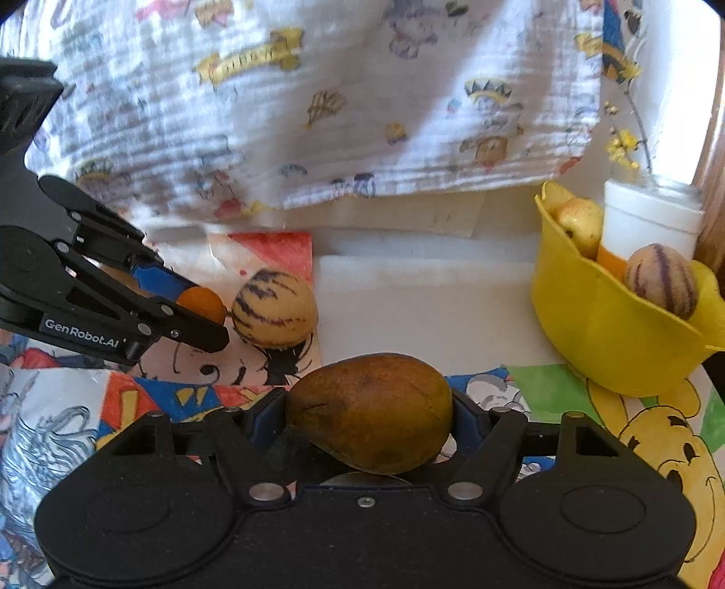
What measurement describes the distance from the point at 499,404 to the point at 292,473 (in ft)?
0.434

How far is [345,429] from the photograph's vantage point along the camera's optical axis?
0.112 m

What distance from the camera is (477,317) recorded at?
0.867 feet

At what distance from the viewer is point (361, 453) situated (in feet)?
0.366

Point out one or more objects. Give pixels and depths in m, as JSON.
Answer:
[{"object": "orange", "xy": [202, 304], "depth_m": 0.179}, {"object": "melon", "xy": [274, 308], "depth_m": 0.196}, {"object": "brown pear", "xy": [372, 410], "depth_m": 0.110}]

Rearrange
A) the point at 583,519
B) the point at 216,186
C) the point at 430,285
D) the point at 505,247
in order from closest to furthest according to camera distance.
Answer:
the point at 583,519 → the point at 216,186 → the point at 430,285 → the point at 505,247

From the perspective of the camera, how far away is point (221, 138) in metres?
0.187

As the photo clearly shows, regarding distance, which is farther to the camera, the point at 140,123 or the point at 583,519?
the point at 140,123

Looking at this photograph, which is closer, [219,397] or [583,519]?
[583,519]

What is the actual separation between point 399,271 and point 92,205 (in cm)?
25.0

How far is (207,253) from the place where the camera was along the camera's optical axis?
27.8 centimetres

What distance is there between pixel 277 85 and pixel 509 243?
26.5 centimetres

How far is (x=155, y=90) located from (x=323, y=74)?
0.112 meters

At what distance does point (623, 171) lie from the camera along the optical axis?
17.6 cm

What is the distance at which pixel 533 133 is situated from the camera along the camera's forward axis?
0.734 ft

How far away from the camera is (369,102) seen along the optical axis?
0.209 meters

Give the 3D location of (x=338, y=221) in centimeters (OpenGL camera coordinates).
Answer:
(-2.3, 7.8, -28.4)

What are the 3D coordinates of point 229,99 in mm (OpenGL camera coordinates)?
(-85, 133, -169)
